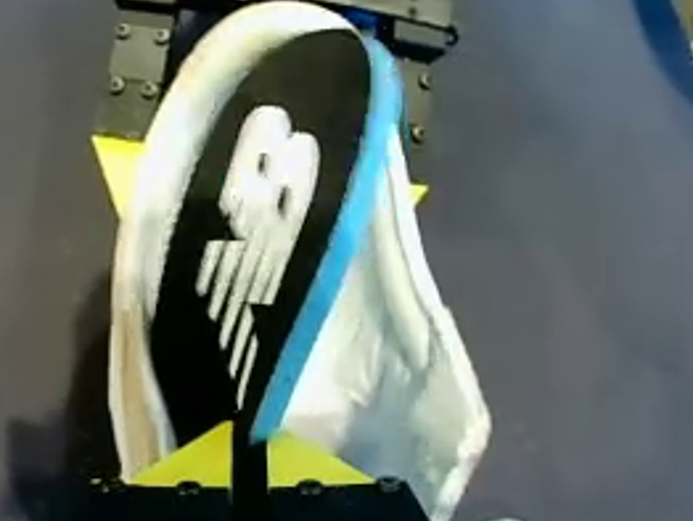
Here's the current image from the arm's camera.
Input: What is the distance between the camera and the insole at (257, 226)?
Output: 117 millimetres.
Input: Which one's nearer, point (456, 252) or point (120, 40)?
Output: Point (120, 40).
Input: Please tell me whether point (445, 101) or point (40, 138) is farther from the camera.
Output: Point (445, 101).
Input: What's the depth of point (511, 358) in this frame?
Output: 267 millimetres.
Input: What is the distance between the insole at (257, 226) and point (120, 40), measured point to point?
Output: 108 millimetres.
